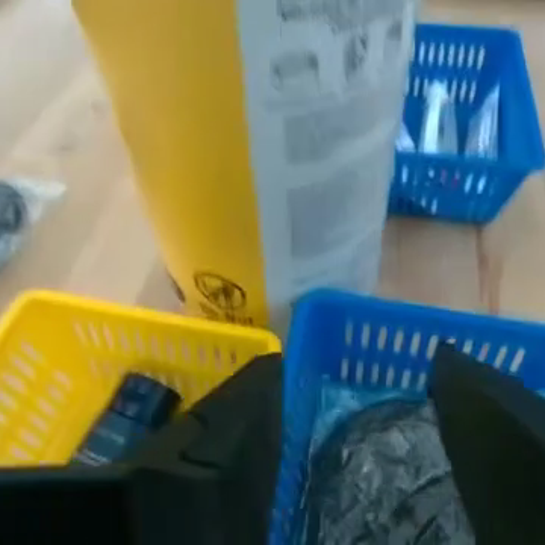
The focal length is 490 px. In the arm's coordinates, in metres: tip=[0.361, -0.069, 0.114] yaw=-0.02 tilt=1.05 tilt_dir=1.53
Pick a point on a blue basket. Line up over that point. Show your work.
Blue basket: at (454, 188)
Going straight down, the gripper lands at: (326, 504)
Gap right in the picture ≈ 0.074 m
Gap up in the picture ≈ 0.160 m
Picture right, in the arm's axes = (cos(yaw), sin(yaw)) = (cos(-0.02), sin(-0.02)) = (1.000, -0.020)
Picture up, in the arm's axes = (-sin(yaw), cos(yaw)) = (0.020, 1.000)
Move = gap right × picture right + gap up × picture up = 0.074 × (1.000, -0.020) + 0.160 × (0.020, 1.000) = (0.077, 0.159) m
Target = tip + move = (0.361, -0.069) + (0.077, 0.159) = (0.438, 0.090) m
Distance to move = √(0.077² + 0.159²) = 0.177 m
Lined up before moving (within 0.02 m)? 0.177 ≥ 0.02, so no
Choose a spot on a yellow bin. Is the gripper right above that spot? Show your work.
Yellow bin: at (18, 414)
Going straight down, the gripper lands at: (326, 504)
Gap right in the picture ≈ -0.127 m
Gap up in the picture ≈ 0.029 m
Picture right, in the arm's axes = (cos(yaw), sin(yaw)) = (cos(-0.02), sin(-0.02)) = (1.000, -0.020)
Picture up, in the arm's axes = (-sin(yaw), cos(yaw)) = (0.020, 1.000)
Move = gap right × picture right + gap up × picture up = -0.127 × (1.000, -0.020) + 0.029 × (0.020, 1.000) = (-0.126, 0.032) m
Target = tip + move = (0.361, -0.069) + (-0.126, 0.032) = (0.235, -0.037) m
Distance to move = √((-0.126)² + 0.032²) = 0.130 m
Lined up (within 0.02 m)? 0.130 ≥ 0.02, so no
